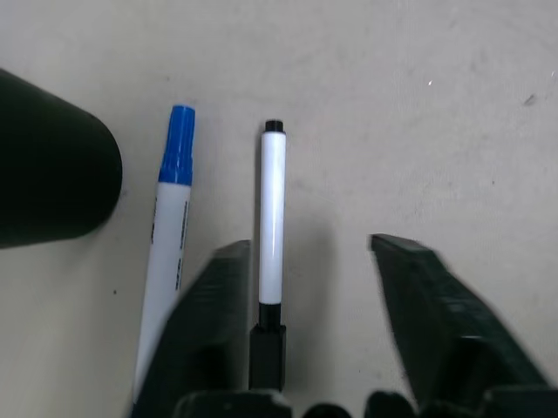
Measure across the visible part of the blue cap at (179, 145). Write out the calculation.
True span ≈ 2.9 cm
Edge pixels: (174, 183), (185, 105)
Span in pixels = sqrt((185 - 174)^2 + (183 - 105)^2) = 79 px
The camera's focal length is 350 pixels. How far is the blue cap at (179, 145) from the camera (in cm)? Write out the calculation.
Depth = focal length * true span / span in pixels = 350 * 2.9 / 79 = 12.8 cm
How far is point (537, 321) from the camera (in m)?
0.122
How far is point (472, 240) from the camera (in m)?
0.125
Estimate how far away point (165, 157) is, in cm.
12.8
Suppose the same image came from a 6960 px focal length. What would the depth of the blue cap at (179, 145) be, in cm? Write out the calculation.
Depth = focal length * true span / span in pixels = 6960 * 2.9 / 79 = 255.5 cm
